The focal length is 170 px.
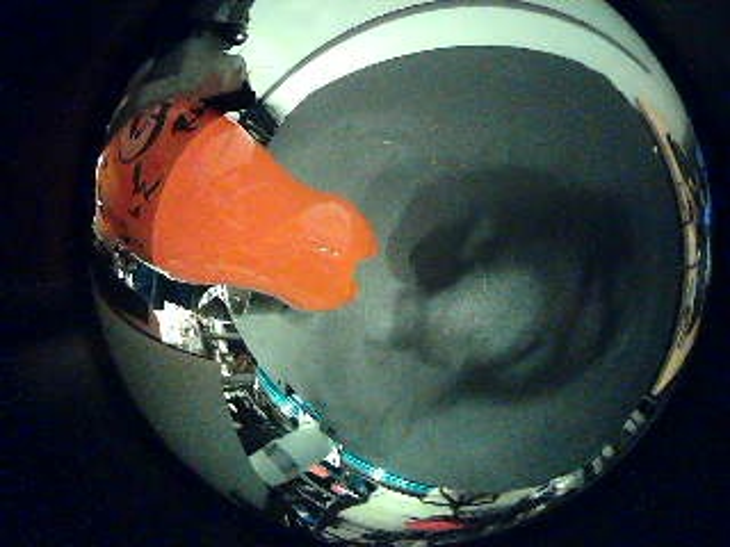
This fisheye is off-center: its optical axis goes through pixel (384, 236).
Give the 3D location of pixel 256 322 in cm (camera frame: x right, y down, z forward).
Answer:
(-29.9, 20.0, 26.6)

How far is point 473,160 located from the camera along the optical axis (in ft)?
0.65

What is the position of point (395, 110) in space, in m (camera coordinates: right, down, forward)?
(-0.005, -0.229, 0.294)

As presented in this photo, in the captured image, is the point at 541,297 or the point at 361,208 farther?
the point at 361,208

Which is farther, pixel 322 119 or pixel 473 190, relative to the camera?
pixel 322 119

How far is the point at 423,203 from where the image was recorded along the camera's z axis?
208mm

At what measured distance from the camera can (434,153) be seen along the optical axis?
0.741 ft

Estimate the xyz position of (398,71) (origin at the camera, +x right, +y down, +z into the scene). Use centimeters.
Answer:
(0.0, -42.4, 36.2)

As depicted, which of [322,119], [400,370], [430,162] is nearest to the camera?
[400,370]

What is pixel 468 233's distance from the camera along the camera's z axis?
17.6 cm

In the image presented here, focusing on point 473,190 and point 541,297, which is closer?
point 541,297

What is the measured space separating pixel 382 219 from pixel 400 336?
142mm

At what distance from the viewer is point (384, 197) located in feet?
0.77

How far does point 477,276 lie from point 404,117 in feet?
0.93

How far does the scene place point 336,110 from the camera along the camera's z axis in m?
0.40

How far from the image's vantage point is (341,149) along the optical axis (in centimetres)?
31.6

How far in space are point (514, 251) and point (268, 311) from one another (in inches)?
14.17

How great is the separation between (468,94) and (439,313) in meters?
0.34

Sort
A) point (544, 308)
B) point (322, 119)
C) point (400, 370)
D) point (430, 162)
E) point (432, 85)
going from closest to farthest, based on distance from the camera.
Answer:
point (544, 308), point (400, 370), point (430, 162), point (432, 85), point (322, 119)

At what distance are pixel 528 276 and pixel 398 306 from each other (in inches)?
5.45

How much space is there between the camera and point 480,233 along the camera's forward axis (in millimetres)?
171

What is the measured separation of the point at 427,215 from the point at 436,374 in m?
0.18

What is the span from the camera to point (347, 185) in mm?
271
